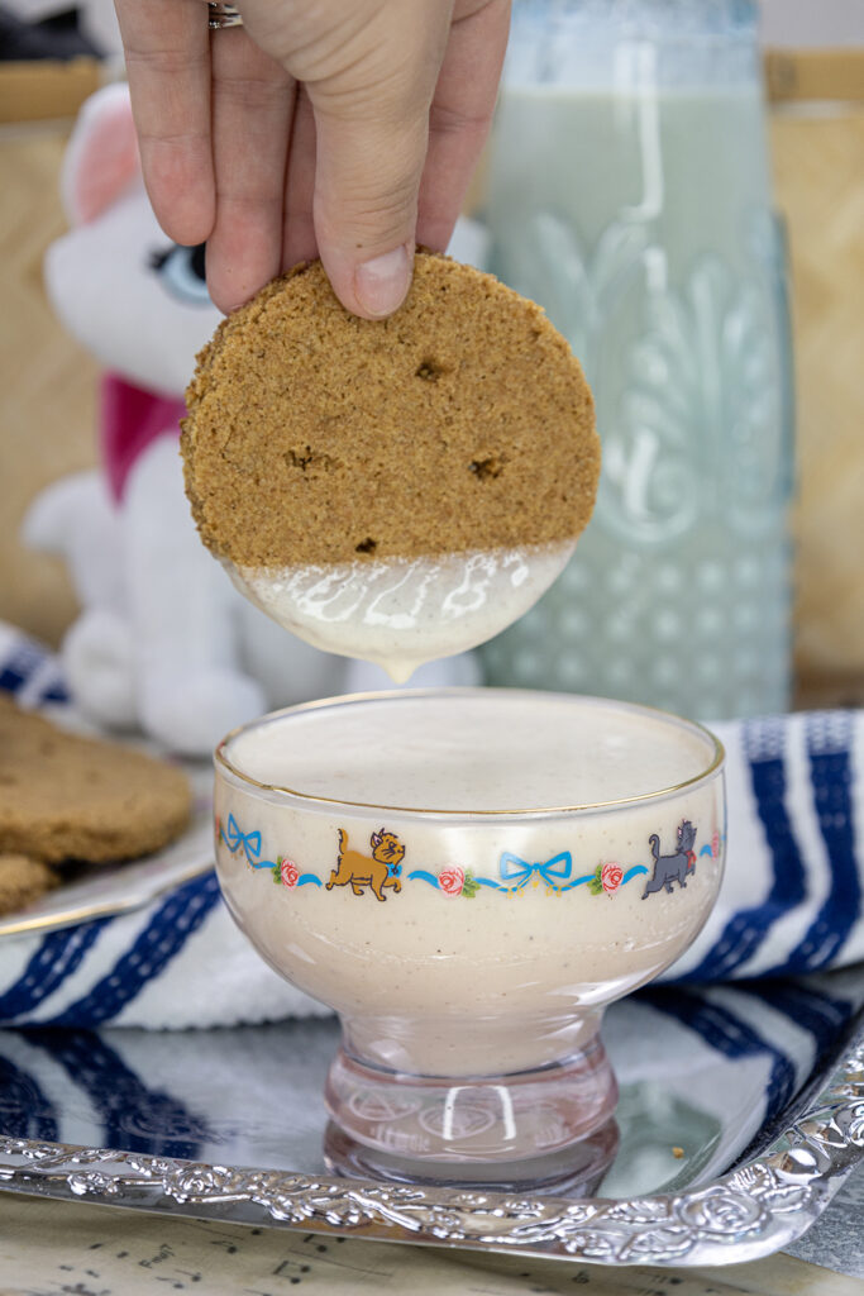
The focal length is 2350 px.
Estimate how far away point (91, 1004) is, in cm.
53.2
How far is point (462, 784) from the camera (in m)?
0.479
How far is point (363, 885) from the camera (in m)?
0.448
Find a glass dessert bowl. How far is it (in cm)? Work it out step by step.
Pixel: (468, 908)
Edge pixels: (456, 1180), (480, 690)
Size in the image = sqrt((480 - 456)^2 + (1180 - 690)^2) = 491 px
Actual size ≈ 9.7 cm
Distance from the camera = focal length * actual size / size in the image = 2350 * 9.7 / 491 = 46.4 cm
